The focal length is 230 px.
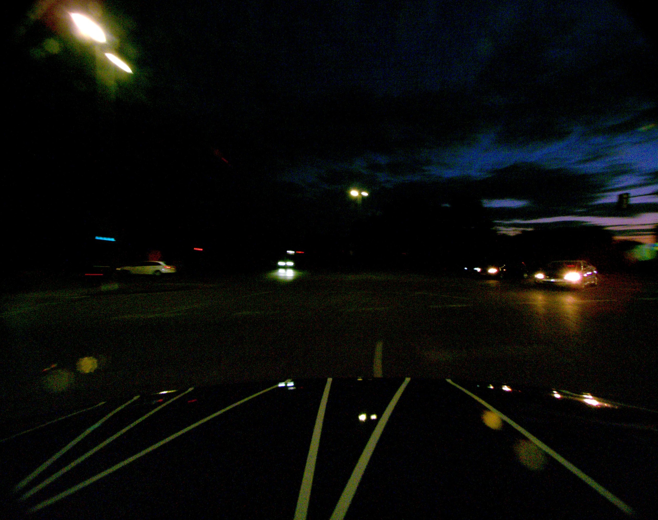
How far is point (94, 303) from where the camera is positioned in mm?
8835

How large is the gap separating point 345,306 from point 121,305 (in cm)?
809

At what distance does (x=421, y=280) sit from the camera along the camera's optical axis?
57.0 ft

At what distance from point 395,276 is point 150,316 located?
727 inches

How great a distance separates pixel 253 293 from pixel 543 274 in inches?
611

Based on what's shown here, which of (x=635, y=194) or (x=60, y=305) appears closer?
(x=60, y=305)

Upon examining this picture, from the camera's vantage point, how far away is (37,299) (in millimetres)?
9272

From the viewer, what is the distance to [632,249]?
43550 millimetres

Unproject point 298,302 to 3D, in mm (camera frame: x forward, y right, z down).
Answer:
(9199, -1270, 1571)

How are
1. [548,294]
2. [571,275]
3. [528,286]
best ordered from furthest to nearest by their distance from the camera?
[528,286], [571,275], [548,294]

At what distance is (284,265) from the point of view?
125ft

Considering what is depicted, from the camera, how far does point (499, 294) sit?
10.8 m

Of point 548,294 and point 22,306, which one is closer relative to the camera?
point 22,306

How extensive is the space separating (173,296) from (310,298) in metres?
6.32

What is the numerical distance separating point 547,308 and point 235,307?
10.7m

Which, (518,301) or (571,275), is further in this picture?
(571,275)

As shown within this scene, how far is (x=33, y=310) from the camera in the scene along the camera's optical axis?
755cm

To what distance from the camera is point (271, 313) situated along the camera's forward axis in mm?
7261

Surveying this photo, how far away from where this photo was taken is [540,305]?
27.3 feet

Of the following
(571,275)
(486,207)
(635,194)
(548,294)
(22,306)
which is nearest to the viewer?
(22,306)

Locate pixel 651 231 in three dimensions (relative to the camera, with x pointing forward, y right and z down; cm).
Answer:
(4209, 5853, -568)

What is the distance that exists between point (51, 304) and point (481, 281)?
2270 centimetres

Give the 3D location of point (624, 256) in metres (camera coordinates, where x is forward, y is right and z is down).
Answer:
(43.35, 55.26, -1.06)
